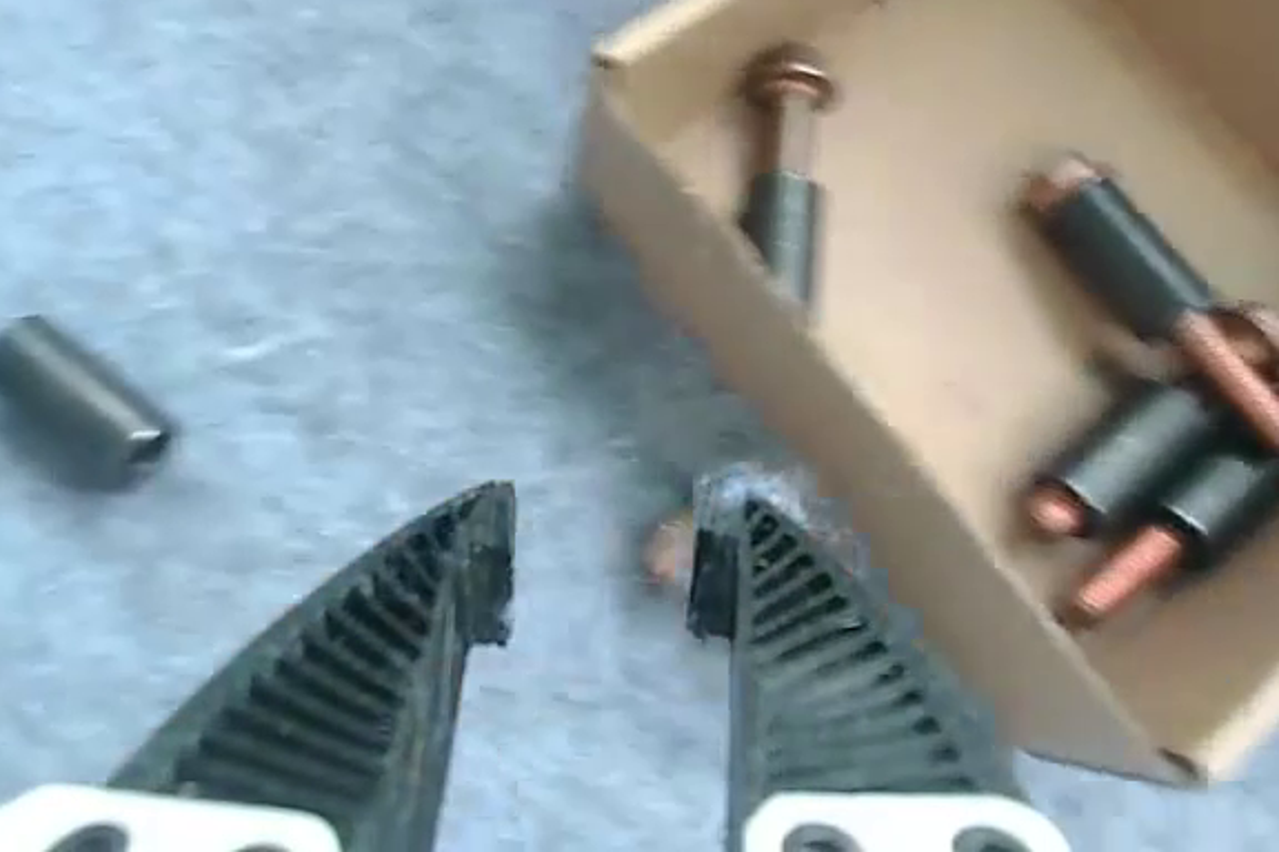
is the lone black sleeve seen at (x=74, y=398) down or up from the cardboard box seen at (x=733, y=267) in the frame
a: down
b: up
a: down
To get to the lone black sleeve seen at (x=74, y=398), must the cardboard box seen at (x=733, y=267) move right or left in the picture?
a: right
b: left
b: left
